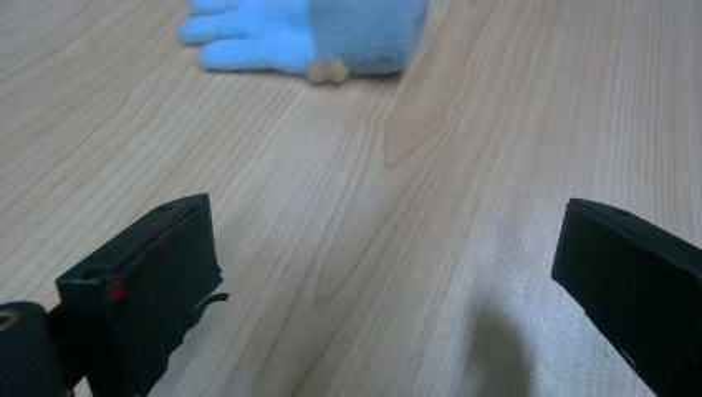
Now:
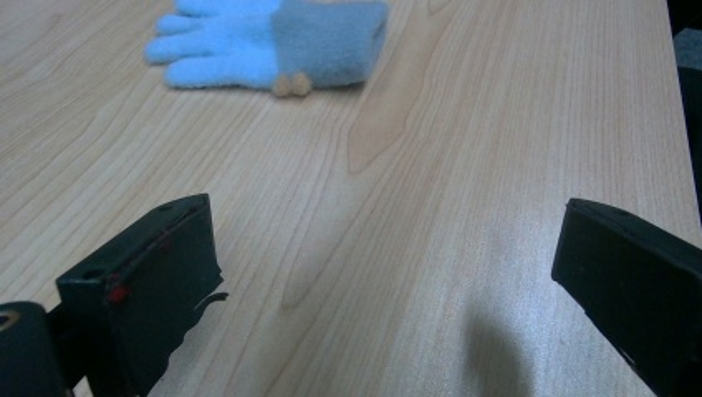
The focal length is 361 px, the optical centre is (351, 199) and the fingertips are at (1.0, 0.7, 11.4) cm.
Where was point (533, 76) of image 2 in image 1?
[581, 73]
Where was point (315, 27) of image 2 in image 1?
[354, 12]
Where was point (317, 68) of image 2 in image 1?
[355, 55]
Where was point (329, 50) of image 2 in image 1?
[368, 37]
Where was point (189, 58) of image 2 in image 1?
[224, 40]
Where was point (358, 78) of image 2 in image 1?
[398, 67]
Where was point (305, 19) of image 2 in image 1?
[344, 3]
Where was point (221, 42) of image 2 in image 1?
[256, 24]
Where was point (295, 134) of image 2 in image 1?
[331, 122]
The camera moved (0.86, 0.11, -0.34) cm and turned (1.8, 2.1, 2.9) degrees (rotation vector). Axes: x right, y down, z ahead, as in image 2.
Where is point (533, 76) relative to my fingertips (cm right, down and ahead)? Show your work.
Match in image 1: (581, 73)
Lens distortion: small
With the camera's turn undone = (581, 73) rotated by (-1.8, -2.1, -2.9) degrees = (554, 77)
Parallax in x = 554 − 533 = 21 px
Pixels from centre = 554 − 351 = 203 px
Depth = (focal length × move right − pixels from centre × move ahead) ÷ parallax = (361 × 0.86 − 203 × (-0.34)) ÷ 21 = (310.46 − (-69.02)) ÷ 21 = 379.48 ÷ 21 = 18.1 cm
Right of the camera = (x − centre x) × depth ÷ focal length = (533 − 351) × 18.1 ÷ 361 = 9.1 cm
Down from the camera = (y − centre y) × depth ÷ focal length = (76 − 199) × 18.1 ÷ 361 = -6.2 cm
Offset = (right, down, depth) − fingertips = (9.1, -6.2, 18.1) − (1.0, 0.7, 11.4) = (8.1, -6.9, 6.7) cm
Between the fingers? no
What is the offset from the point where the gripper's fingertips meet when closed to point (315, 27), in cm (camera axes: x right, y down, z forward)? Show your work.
Match in image 1: (354, 12)
Lens distortion: small
With the camera's turn undone = (354, 12) rotated by (-1.8, -2.1, -2.9) degrees = (332, 26)
Parallax in x = 332 − 315 = 17 px
Pixels from centre = 332 − 351 = -19 px
Depth = (focal length × move right − pixels from centre × move ahead) ÷ parallax = (361 × 0.86 − (-19) × (-0.34)) ÷ 17 = (310.46 − 6.46) ÷ 17 = 304 ÷ 17 = 17.9 cm
Right of the camera = (x − centre x) × depth ÷ focal length = (315 − 351) × 17.9 ÷ 361 = -1.8 cm
Down from the camera = (y − centre y) × depth ÷ focal length = (27 − 199) × 17.9 ÷ 361 = -8.5 cm
Offset = (right, down, depth) − fingertips = (-1.8, -8.5, 17.9) − (1.0, 0.7, 11.4) = (-2.8, -9.2, 6.5) cm
Between the fingers? no
